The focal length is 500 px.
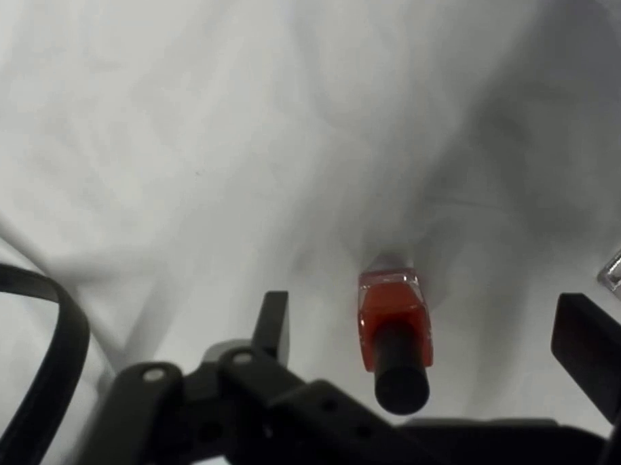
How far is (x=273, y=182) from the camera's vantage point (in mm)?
222

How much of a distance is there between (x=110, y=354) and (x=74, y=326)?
3.1cm

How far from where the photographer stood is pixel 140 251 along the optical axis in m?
0.236

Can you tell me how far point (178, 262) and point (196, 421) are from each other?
132 mm

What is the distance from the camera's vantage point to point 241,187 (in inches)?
8.81

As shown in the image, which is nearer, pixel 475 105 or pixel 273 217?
pixel 475 105

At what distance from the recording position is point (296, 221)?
22.5 centimetres

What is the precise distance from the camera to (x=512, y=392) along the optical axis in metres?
0.232

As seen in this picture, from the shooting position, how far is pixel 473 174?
211 mm

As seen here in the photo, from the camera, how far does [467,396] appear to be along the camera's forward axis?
235 millimetres

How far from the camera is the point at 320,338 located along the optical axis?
0.777 ft

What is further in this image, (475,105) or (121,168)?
(121,168)

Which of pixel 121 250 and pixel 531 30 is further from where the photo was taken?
pixel 121 250

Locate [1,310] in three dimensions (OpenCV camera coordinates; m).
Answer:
(-0.151, 0.039, 0.250)

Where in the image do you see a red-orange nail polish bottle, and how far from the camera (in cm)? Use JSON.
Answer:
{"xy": [394, 302], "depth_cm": 19.3}

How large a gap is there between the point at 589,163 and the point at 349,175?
101mm

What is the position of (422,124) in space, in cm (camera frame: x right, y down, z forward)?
(4.7, -4.6, 20.9)

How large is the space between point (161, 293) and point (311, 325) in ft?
0.240
